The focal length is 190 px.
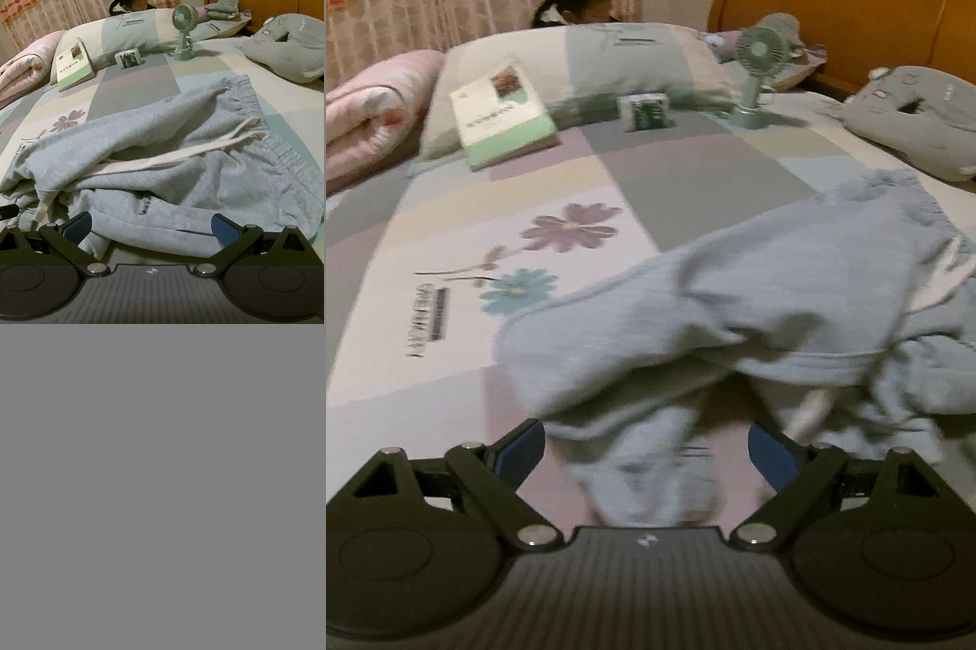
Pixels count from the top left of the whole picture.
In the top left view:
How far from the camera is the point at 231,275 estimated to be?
48mm

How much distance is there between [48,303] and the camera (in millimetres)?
31

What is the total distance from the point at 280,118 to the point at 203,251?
283mm

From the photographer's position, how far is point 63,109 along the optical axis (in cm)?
51.7

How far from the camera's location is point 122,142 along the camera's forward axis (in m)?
0.211

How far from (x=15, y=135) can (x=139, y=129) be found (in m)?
0.566

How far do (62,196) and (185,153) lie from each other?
166mm

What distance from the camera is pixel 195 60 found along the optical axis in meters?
0.548

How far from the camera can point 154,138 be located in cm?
23.7

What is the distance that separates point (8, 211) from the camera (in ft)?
0.557

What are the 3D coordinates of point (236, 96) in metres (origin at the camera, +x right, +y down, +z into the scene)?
(0.141, -0.125, 0.317)

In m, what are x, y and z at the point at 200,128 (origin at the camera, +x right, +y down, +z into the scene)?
(0.059, -0.051, 0.274)

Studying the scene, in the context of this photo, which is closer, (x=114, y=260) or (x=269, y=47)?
(x=114, y=260)

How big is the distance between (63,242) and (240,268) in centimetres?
7.2

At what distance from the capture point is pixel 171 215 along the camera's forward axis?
169mm

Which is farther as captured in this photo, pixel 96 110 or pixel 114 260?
pixel 96 110

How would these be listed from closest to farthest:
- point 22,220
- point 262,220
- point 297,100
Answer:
point 262,220 < point 22,220 < point 297,100
